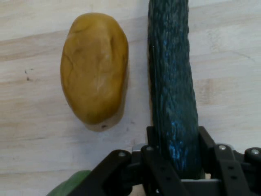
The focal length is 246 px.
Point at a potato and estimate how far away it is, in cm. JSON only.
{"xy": [94, 67], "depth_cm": 18.7}
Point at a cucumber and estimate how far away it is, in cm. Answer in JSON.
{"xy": [173, 81], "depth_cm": 16.1}
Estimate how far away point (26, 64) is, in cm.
26.4
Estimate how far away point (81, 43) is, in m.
0.190
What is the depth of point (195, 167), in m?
0.149
